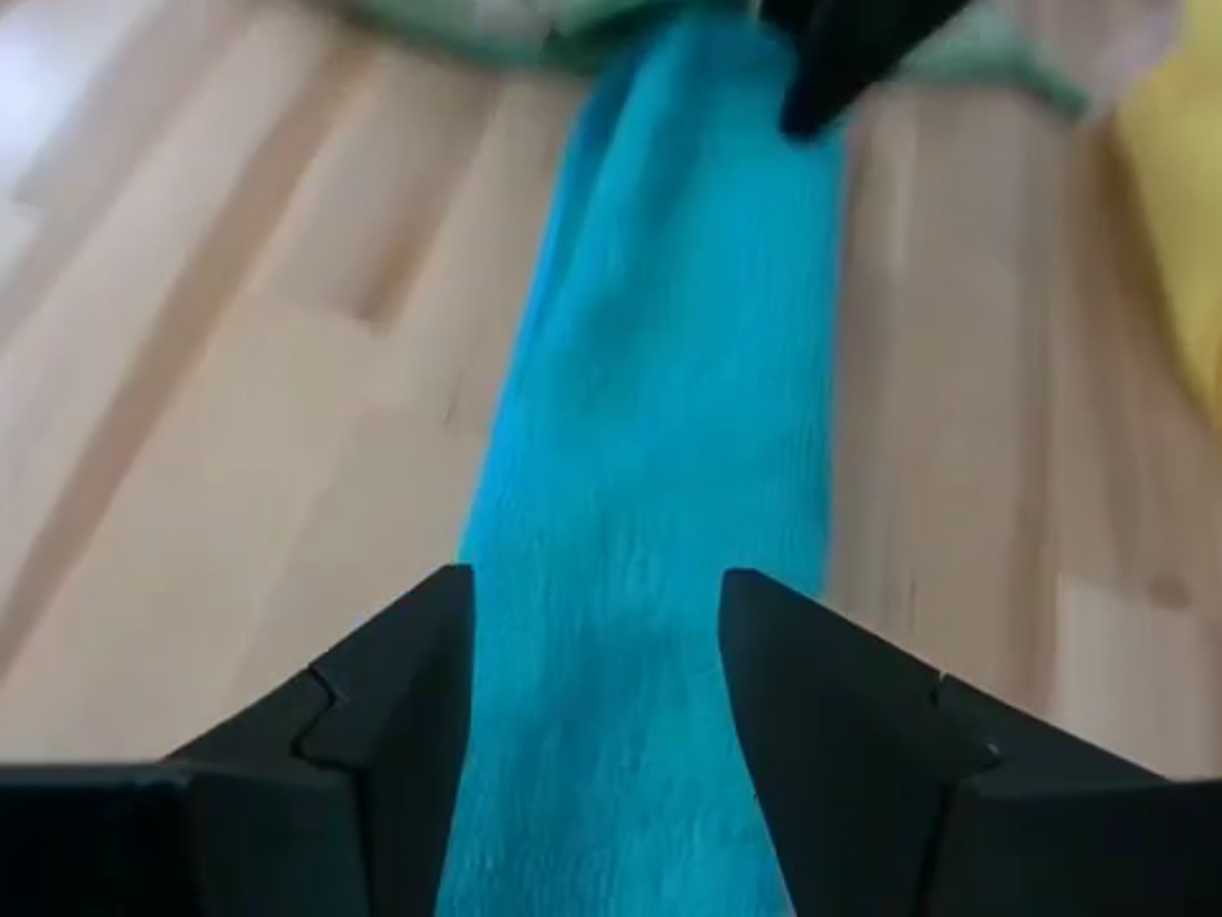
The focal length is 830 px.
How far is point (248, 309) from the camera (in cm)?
21.1
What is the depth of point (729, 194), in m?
0.233
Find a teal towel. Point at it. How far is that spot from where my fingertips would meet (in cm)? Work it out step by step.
Where the fingertips would meet: pixel (614, 609), depth ≈ 11.0 cm
Teal towel: pixel (660, 457), depth ≈ 19.3 cm
Ahead = object depth − fingertip depth = 19.3 − 11.0 = 8.3 cm
Right of the fingertips ≈ 1.8 cm
Down from the fingertips ≈ -2.1 cm
Distance = √(ahead² + right² + down²) = √(8.3² + 1.8² + (-2.1)²) = 8.7 cm
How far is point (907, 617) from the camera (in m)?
0.191
